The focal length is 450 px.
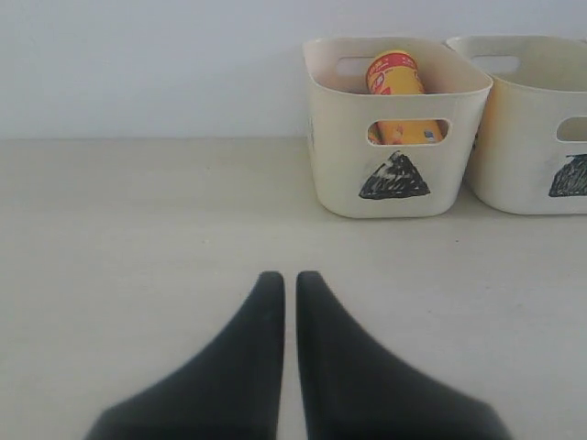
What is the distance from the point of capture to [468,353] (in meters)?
0.342

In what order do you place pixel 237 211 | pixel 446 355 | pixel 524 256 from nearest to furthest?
pixel 446 355
pixel 524 256
pixel 237 211

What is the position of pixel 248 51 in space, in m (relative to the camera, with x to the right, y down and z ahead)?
(-0.061, -0.208, 0.637)

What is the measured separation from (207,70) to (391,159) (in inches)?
13.02

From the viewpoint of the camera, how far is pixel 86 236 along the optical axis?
0.470 meters

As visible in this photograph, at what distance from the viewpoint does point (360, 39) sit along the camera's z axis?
0.623m

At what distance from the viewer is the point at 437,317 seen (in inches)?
14.69

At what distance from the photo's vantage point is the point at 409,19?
2.032ft

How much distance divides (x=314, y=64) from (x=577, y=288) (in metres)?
0.404

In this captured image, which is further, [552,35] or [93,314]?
[552,35]

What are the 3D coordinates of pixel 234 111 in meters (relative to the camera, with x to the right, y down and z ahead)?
(-0.087, -0.134, 0.684)

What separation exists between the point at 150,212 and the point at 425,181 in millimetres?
302

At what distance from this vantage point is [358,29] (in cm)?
62.5

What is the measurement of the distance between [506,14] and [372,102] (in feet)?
1.129

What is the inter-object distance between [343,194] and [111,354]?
264 mm

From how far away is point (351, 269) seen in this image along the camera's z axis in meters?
0.426

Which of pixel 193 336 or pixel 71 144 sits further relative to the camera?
pixel 71 144

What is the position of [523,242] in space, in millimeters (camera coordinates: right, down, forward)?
(236, 44, 465)

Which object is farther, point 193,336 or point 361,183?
point 361,183

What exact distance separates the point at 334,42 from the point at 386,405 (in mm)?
616

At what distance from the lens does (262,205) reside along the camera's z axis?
52.6 cm

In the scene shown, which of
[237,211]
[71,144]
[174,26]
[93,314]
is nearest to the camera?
[93,314]

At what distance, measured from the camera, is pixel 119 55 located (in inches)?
24.96
